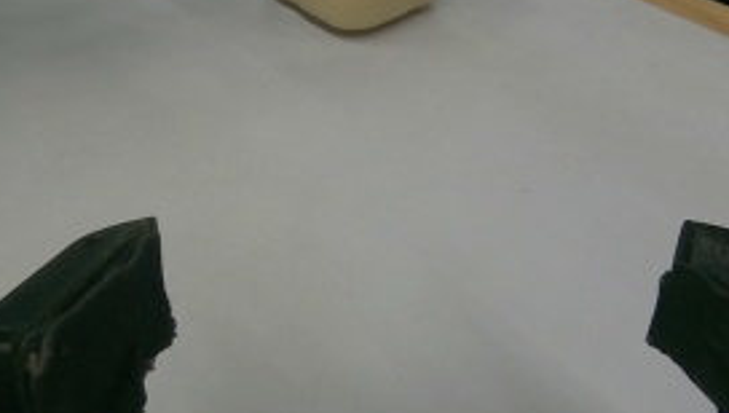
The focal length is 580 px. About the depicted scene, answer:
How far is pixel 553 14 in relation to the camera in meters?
0.362

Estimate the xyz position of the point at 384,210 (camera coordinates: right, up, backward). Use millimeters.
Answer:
(8, -2, -231)

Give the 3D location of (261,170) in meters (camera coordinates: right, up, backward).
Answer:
(-0.043, 0.015, -0.242)

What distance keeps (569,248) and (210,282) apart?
0.444 ft

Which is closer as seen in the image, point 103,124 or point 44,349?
point 44,349

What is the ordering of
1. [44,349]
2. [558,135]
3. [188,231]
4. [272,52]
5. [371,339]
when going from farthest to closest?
[272,52] > [558,135] > [188,231] > [371,339] > [44,349]

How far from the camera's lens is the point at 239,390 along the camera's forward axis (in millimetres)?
174

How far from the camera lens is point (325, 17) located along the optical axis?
31.7cm

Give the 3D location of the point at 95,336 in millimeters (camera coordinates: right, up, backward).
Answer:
(-33, -16, -70)

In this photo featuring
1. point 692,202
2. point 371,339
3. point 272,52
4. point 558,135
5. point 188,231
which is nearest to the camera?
point 371,339

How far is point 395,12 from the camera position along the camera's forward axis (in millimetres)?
322

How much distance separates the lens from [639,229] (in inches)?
9.30

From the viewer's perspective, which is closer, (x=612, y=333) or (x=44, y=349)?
(x=44, y=349)

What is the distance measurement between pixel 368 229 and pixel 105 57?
0.169 metres

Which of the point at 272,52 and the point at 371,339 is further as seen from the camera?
the point at 272,52

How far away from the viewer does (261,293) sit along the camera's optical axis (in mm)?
199

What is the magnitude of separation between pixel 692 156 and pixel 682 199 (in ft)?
0.112

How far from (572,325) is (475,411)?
0.050m

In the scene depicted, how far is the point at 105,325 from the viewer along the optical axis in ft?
0.236

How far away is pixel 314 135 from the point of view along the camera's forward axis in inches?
10.26

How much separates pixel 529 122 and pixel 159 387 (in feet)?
0.662

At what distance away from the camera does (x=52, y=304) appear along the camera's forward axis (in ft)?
0.214

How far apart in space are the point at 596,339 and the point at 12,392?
0.182m
